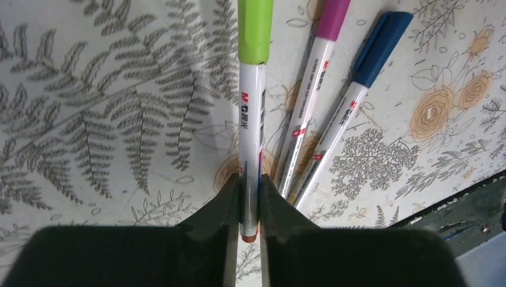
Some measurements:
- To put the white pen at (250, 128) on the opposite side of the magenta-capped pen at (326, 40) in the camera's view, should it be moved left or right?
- right
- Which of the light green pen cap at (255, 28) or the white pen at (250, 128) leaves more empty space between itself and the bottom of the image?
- the light green pen cap
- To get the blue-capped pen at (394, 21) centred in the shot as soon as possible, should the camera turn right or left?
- right
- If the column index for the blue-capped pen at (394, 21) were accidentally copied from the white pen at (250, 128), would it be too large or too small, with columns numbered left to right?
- too small
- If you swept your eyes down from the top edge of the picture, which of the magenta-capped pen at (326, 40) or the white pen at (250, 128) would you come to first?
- the magenta-capped pen
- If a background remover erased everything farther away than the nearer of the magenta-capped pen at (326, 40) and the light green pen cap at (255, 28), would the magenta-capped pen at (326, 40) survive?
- no
